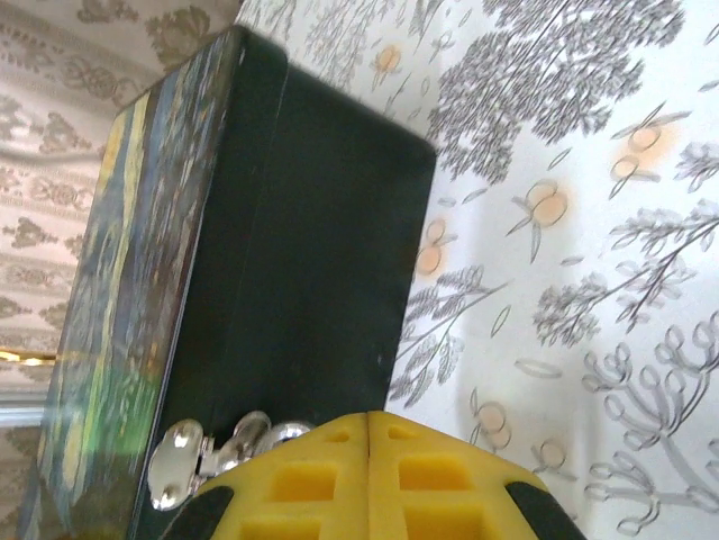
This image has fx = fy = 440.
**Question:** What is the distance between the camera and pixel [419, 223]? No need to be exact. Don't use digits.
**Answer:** One hundred seventy millimetres.

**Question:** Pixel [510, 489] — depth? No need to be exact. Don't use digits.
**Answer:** Sixty-two millimetres.

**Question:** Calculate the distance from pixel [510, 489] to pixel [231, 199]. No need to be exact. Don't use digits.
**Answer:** Ninety-five millimetres.

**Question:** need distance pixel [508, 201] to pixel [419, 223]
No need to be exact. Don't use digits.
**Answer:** Thirty-seven millimetres.

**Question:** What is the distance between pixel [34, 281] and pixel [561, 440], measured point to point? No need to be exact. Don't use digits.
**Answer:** Six hundred thirty-six millimetres.

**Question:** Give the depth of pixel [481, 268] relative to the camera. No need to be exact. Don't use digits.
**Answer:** One hundred forty-eight millimetres.

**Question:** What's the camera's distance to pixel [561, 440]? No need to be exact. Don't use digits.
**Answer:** One hundred nineteen millimetres.

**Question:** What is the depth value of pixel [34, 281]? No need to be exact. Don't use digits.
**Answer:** Five hundred forty-seven millimetres.

